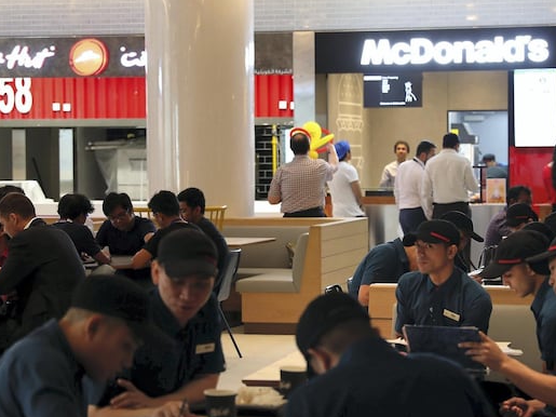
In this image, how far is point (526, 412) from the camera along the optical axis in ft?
13.1

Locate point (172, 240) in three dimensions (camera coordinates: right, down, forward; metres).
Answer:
(-0.29, 0.09, 3.32)

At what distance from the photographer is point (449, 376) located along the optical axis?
2.37 meters

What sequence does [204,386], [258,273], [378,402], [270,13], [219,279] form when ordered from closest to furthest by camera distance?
[378,402], [204,386], [219,279], [258,273], [270,13]

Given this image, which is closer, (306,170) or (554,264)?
(554,264)

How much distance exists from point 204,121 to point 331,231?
161cm

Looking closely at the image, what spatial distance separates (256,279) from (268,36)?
5.76 m

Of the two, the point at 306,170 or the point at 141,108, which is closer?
the point at 306,170

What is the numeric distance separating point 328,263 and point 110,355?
23.7 feet

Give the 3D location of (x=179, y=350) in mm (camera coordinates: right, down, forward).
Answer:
(-291, 421, 3585)

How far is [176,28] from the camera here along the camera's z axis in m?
10.6

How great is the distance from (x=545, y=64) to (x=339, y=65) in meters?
2.45

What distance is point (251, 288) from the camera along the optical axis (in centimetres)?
956

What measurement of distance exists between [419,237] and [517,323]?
1.01m

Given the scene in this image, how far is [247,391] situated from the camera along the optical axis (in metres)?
3.52

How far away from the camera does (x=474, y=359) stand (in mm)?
3489

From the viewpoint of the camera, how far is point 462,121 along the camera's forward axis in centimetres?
1659

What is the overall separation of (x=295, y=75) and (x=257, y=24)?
2.53 feet

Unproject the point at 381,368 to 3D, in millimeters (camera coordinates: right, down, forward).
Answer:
(202, 313, 2340)

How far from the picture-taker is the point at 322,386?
2.35 metres

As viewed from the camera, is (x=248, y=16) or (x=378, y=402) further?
(x=248, y=16)

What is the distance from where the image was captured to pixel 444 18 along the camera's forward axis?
46.6 feet

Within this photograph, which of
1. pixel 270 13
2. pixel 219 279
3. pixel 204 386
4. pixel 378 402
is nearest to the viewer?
pixel 378 402
